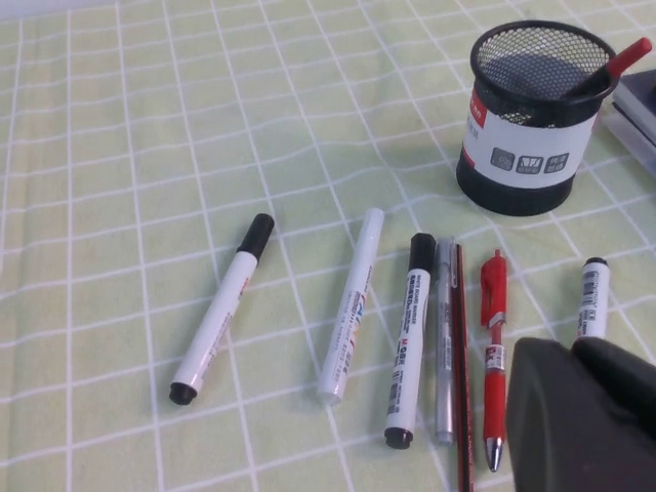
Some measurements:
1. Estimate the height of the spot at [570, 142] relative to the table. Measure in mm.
Its height is 65 millimetres.
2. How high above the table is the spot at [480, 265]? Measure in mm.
Its height is 0 millimetres.
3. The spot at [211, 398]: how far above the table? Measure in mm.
Its height is 0 millimetres.
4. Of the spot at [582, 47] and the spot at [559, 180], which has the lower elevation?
The spot at [559, 180] is lower.
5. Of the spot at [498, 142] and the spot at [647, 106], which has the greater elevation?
It's the spot at [498, 142].
